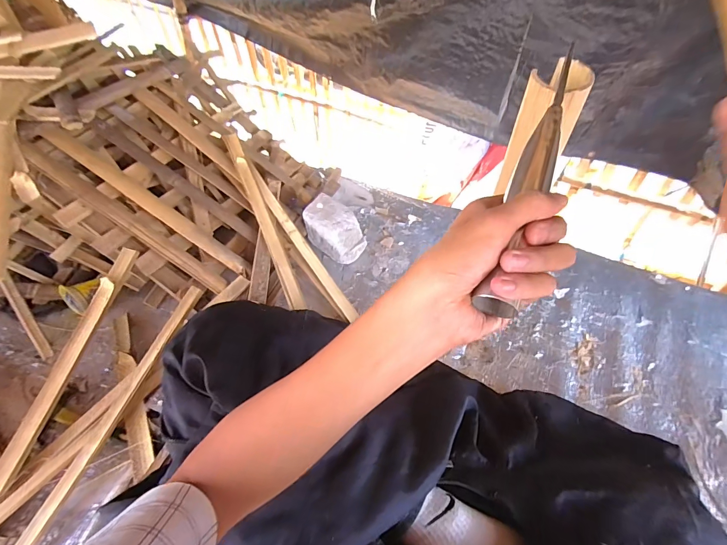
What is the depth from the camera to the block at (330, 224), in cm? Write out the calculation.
Edges: (305, 207), (363, 251)
Actual size across the line of sight: about 17.2 cm
Apparent size = sqrt((363 - 305)^2 + (251 - 207)^2) = 73 px
Focal length: about 360 px
Depth = focal length * actual size / apparent size = 360 * 17.2 / 73 = 84.8 cm
